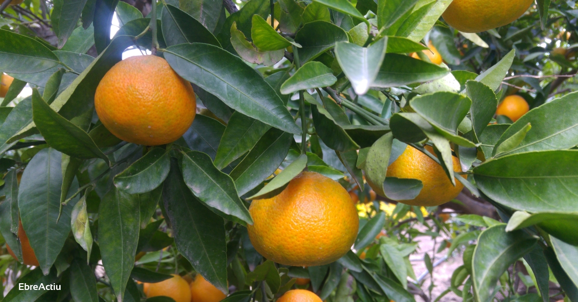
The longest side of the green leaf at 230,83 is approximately 9.2 cm.
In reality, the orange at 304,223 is 6.6 cm wide.
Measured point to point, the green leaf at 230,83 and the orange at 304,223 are 9.4 cm apart.
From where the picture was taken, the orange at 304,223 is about 26.5 cm away.
